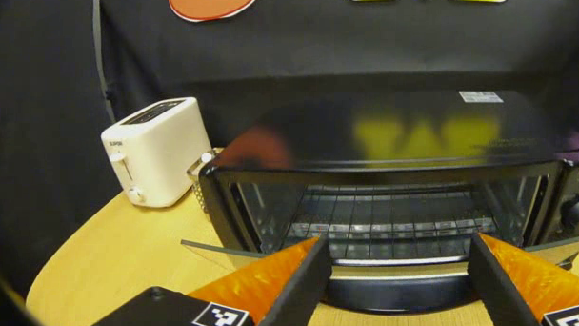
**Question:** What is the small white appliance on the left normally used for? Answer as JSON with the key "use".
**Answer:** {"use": "toasting slices of bread"}

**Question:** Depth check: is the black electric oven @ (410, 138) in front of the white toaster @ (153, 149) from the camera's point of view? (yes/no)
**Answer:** yes

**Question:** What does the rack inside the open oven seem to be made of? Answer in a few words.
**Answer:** Metal wire

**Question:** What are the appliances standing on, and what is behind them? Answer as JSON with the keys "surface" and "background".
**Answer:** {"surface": "light yellowish tabletop with a curved edge", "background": "black sheet or curtain"}

